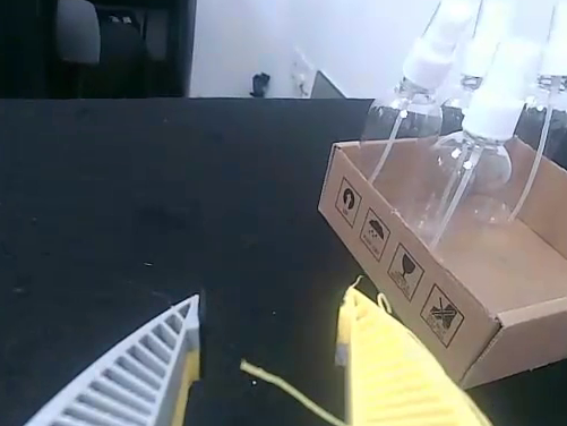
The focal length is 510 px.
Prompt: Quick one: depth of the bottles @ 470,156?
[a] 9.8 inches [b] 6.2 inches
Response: [a] 9.8 inches

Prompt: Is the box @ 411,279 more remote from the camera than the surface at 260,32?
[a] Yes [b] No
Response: [b] No

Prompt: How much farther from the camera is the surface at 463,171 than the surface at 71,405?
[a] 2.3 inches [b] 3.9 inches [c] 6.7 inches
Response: [c] 6.7 inches

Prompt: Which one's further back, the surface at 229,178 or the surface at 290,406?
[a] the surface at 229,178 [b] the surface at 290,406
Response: [a] the surface at 229,178

